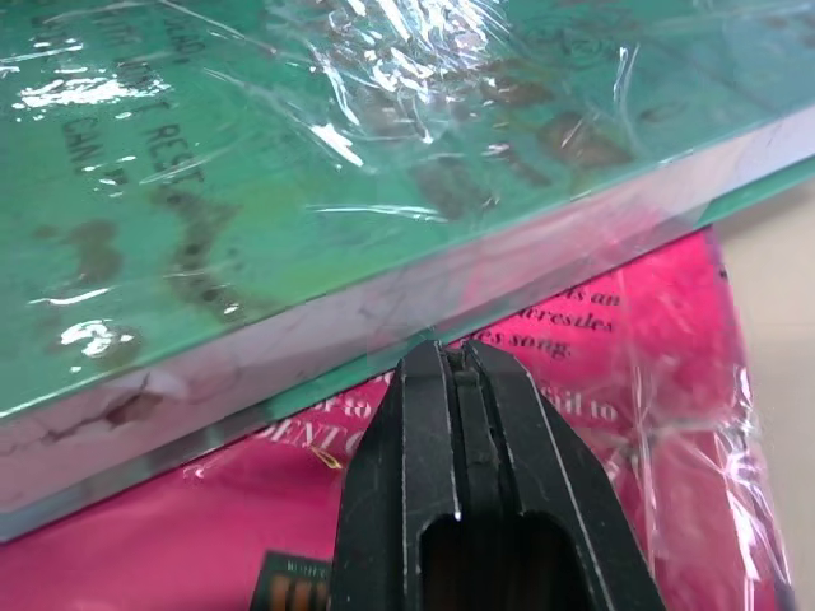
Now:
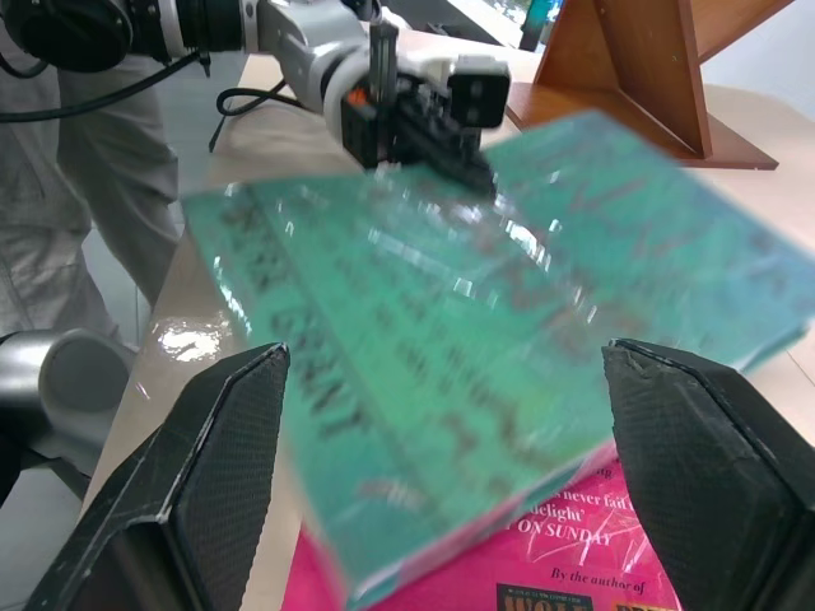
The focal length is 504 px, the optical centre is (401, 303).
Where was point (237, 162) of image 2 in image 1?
out of view
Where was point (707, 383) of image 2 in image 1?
on the gripper
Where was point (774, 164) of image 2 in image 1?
out of view
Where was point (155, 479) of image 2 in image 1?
on the gripper
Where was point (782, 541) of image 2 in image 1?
on the gripper
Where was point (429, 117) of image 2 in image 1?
out of view
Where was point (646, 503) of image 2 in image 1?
on the gripper
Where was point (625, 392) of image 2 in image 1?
on the gripper
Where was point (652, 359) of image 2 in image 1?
on the gripper
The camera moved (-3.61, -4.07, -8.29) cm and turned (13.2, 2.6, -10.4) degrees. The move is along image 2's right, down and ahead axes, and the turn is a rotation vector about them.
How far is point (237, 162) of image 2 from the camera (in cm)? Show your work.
In image 1: out of view, so can't triangulate
Depth ~ 36.9 cm
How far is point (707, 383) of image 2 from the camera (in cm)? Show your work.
In image 1: it moves with the camera, so can't triangulate
Depth ~ 7.3 cm
